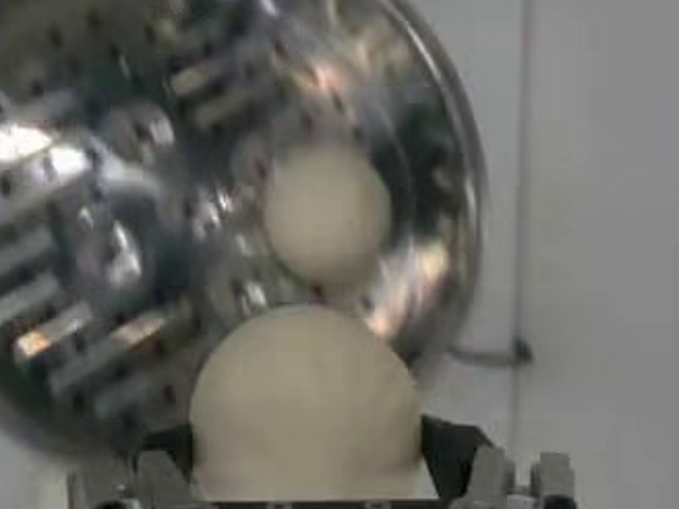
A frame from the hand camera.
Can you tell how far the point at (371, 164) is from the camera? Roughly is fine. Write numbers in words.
Thirty-nine centimetres
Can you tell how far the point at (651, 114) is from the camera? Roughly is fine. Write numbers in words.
Seventy-one centimetres
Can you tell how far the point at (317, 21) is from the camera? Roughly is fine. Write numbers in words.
Forty-one centimetres
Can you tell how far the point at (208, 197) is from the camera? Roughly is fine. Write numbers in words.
Thirty-nine centimetres
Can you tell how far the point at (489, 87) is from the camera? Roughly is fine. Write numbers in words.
Sixty-six centimetres
